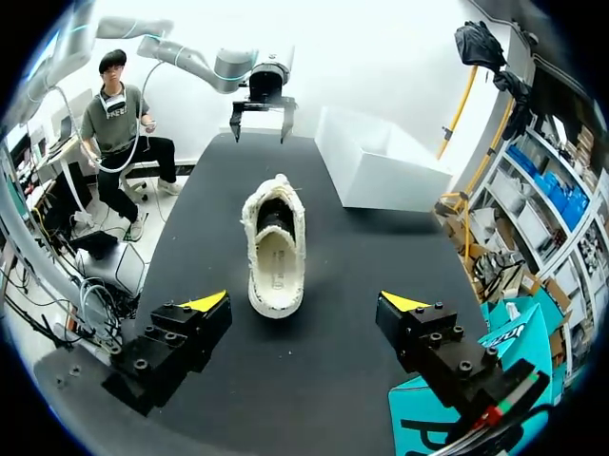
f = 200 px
Distance of pixel (181,192) from the lens (inches)? Digits only.
15.8
Distance of pixel (387,376) from the lens (inches)? Digits only.
8.3
Distance of pixel (194,218) from the lens (inches)? Digits only.
13.9
Distance of pixel (230,194) from the lens (inches)? Digits only.
16.5
